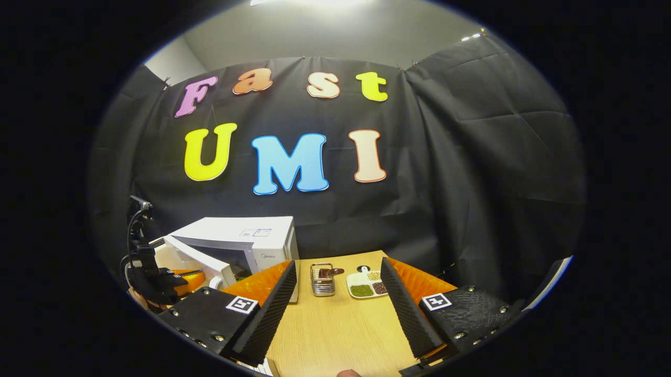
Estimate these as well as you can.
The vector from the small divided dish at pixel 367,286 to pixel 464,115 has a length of 88.5 centimeters.
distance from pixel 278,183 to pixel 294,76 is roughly 70.1 centimeters
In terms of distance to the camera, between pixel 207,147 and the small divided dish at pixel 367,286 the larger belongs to pixel 207,147.
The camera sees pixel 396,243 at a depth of 81.4 centimeters.
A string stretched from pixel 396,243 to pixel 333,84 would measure 106.6 centimeters.
